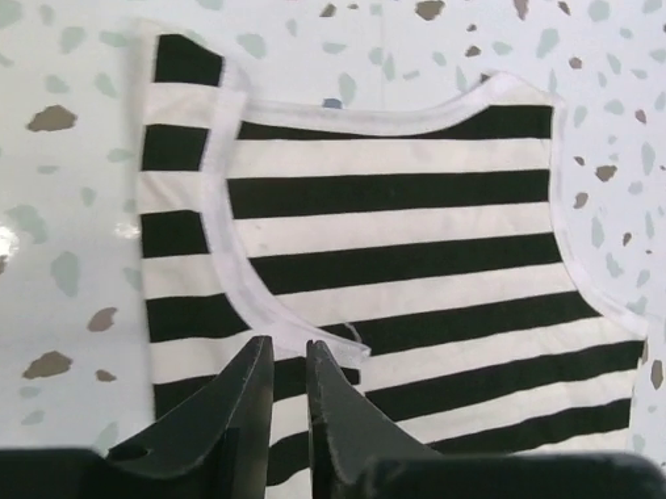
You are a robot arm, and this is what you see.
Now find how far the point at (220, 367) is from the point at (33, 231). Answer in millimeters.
103 mm.
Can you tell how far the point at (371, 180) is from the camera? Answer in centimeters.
27.7 cm.
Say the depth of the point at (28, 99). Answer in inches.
8.5 in.
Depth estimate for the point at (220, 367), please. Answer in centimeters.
24.5 cm.
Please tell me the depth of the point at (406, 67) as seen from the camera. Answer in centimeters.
28.7 cm.
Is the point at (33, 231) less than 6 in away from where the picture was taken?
No.
